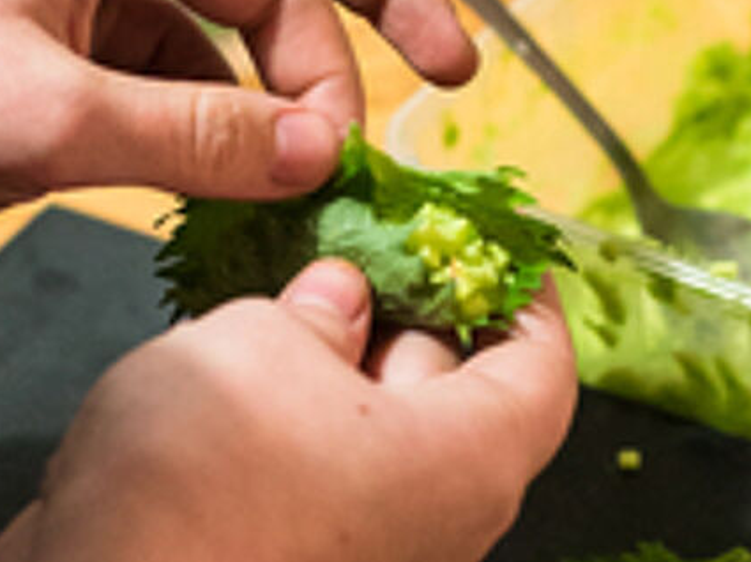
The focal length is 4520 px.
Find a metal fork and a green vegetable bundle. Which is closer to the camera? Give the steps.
Metal fork: pixel (522, 43), depth ≈ 89.7 cm
Green vegetable bundle: pixel (373, 243), depth ≈ 79.8 cm
Comparison: 79.8 < 89.7
Answer: green vegetable bundle
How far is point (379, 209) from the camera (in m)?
0.806
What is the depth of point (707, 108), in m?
0.956
